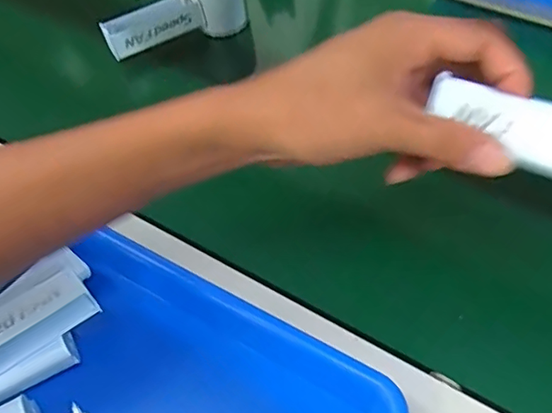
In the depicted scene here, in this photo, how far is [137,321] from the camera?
38.8 centimetres

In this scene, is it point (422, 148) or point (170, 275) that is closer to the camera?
point (422, 148)

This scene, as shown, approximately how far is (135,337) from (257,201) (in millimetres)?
135

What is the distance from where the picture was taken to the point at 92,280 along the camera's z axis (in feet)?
1.332

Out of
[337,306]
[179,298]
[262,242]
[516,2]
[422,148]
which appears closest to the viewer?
[422,148]

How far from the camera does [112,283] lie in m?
0.396

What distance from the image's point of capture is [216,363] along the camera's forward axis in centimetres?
36.8

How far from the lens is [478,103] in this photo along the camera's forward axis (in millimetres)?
276

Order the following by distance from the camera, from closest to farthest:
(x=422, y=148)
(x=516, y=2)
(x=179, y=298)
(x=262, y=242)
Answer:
1. (x=422, y=148)
2. (x=179, y=298)
3. (x=262, y=242)
4. (x=516, y=2)

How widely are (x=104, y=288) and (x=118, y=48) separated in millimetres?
282

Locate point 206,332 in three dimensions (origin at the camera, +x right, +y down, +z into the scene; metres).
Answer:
(-0.048, 0.088, 0.375)

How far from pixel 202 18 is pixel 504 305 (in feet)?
1.371

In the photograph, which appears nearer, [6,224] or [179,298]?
[6,224]

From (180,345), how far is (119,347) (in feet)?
0.150

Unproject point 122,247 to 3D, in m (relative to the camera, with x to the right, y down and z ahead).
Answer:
(-0.108, 0.030, 0.389)

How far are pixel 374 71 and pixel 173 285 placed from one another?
0.205m

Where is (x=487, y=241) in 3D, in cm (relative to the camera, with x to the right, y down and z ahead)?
(19.7, 3.3, 49.4)

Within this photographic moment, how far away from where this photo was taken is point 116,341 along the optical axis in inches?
15.32

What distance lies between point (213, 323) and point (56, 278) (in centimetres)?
10.6

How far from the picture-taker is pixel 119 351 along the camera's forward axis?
38.6 centimetres

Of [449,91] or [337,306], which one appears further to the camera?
[337,306]

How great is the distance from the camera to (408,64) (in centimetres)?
27.6

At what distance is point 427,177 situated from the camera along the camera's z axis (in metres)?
0.471
